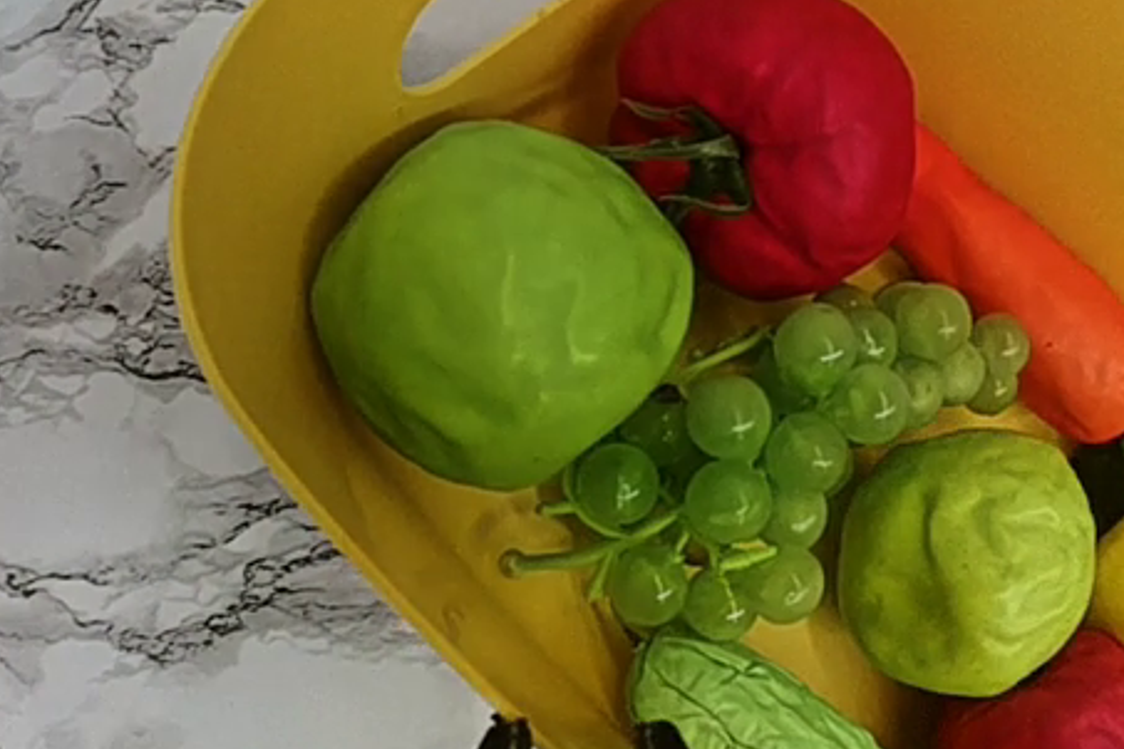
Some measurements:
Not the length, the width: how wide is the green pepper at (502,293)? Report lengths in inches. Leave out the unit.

2.7

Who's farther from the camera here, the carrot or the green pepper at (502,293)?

carrot

